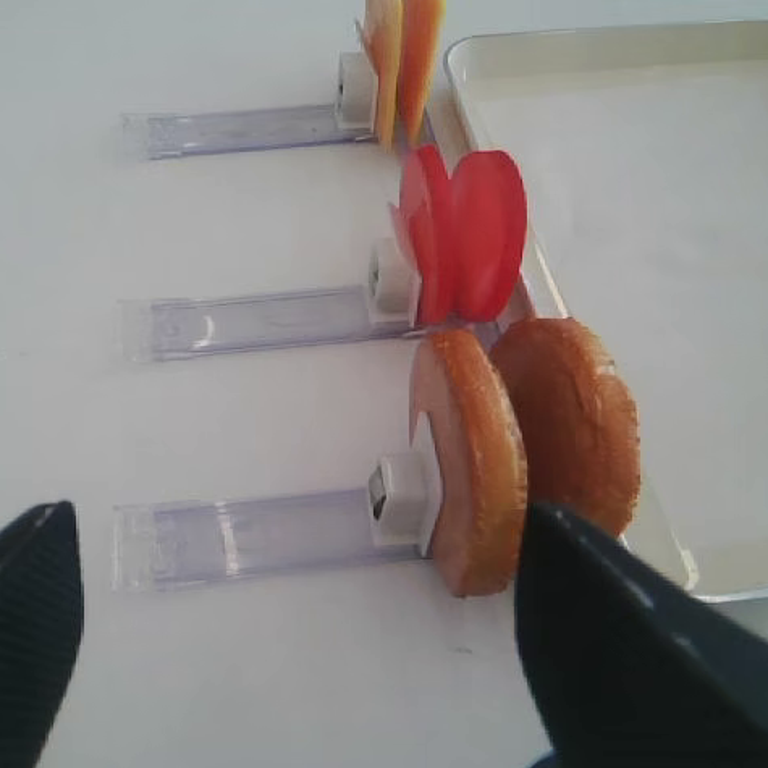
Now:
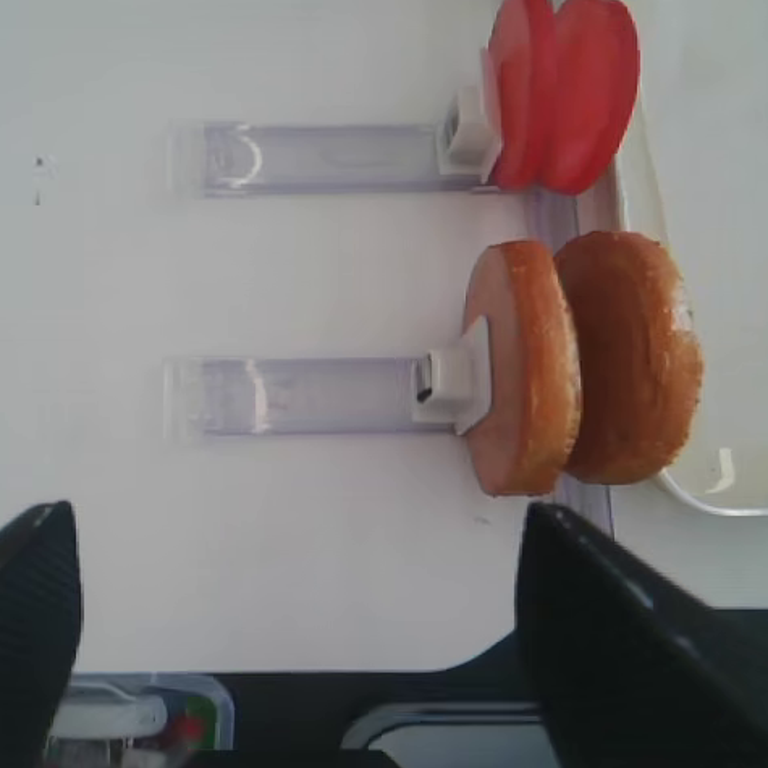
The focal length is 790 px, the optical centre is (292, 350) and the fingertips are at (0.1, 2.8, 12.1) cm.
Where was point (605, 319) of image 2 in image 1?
[534, 389]
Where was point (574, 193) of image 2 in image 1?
[493, 315]
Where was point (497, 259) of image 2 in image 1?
[424, 347]
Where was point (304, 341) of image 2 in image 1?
[258, 483]
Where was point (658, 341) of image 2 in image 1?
[585, 387]
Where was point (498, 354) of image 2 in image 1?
[441, 437]
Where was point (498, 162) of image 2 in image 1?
[420, 297]
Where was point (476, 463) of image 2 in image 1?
[443, 570]
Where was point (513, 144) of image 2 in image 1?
[429, 275]
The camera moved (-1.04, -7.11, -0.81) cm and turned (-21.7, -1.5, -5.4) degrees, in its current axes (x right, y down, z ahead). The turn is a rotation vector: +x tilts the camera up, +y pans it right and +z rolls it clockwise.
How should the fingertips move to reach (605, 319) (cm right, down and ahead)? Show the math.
Same point in image 1: (534, 389)
Lens distortion: small
With the camera's turn undone = (534, 389) rotated by (21.7, 1.5, 5.4) degrees = (579, 105)
Shift in y = 105 − 319 = -214 px
Pixels from centre = 105 − 350 = -245 px
Depth = (focal length × move down − pixels from centre × move ahead) ÷ shift = (790 × (-7.11) − (-245) × (-0.81)) ÷ (-214) = (-5616.9 − 198.45) ÷ (-214) = -5815.35 ÷ (-214) = 27.2 cm
Right of the camera = (x − centre x) × depth ÷ focal length = (605 − 292) × 27.2 ÷ 790 = 10.8 cm
Down from the camera = (y − centre y) × depth ÷ focal length = (319 − 350) × 27.2 ÷ 790 = -1.1 cm
Offset = (right, down, depth) − fingertips = (10.8, -1.1, 27.2) − (0.1, 2.8, 12.1) = (10.7, -3.9, 15.1) cm
If I closed now, would that point be between the fingertips? no
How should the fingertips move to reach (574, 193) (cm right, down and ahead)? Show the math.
Same point in image 1: (493, 315)
Lens distortion: small
With the camera's turn undone = (493, 315) rotated by (21.7, 1.5, 5.4) degrees = (553, 17)
Shift in y = 17 − 193 = -176 px
Pixels from centre = 17 − 350 = -333 px
Depth = (focal length × move down − pixels from centre × move ahead) ÷ shift = (790 × (-7.11) − (-333) × (-0.81)) ÷ (-176) = (-5616.9 − 269.73) ÷ (-176) = -5886.63 ÷ (-176) = 33.4 cm
Right of the camera = (x − centre x) × depth ÷ focal length = (574 − 292) × 33.4 ÷ 790 = 11.9 cm
Down from the camera = (y − centre y) × depth ÷ focal length = (193 − 350) × 33.4 ÷ 790 = -6.6 cm
Offset = (right, down, depth) − fingertips = (11.9, -6.6, 33.4) − (0.1, 2.8, 12.1) = (11.8, -9.4, 21.3) cm
If I closed now, would that point be between the fingertips? no
